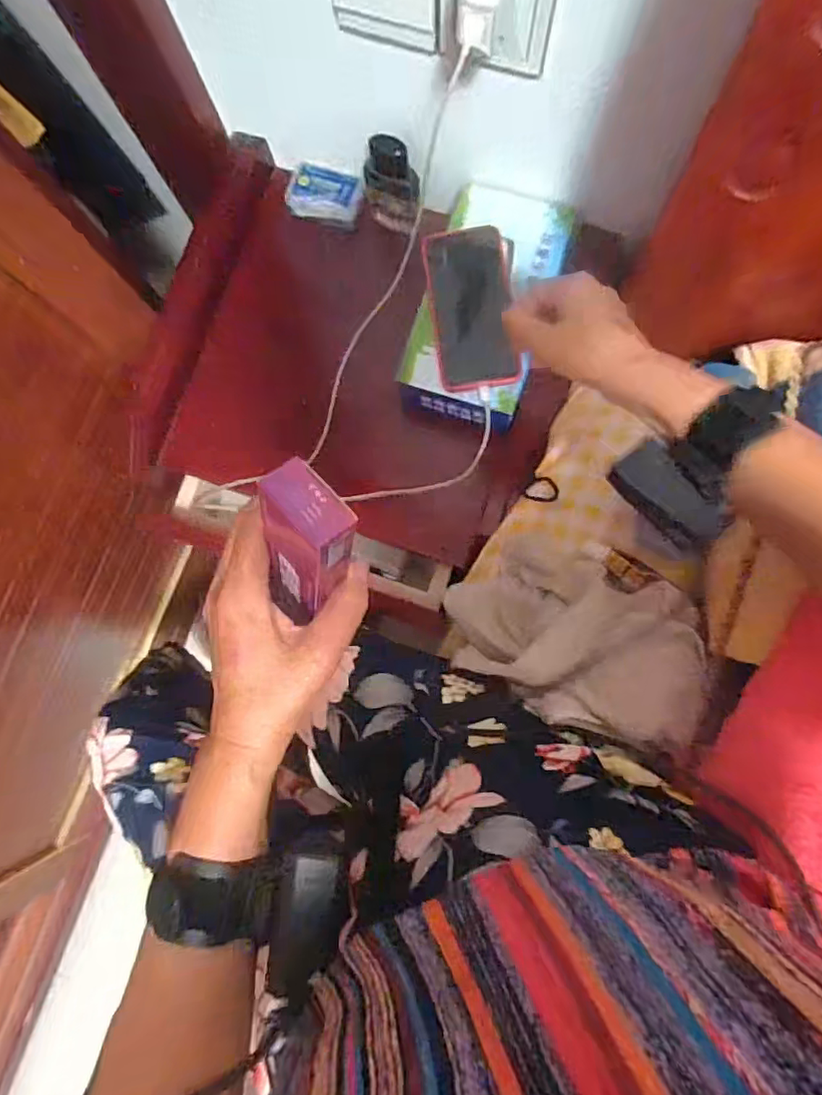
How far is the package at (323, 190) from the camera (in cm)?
65.2
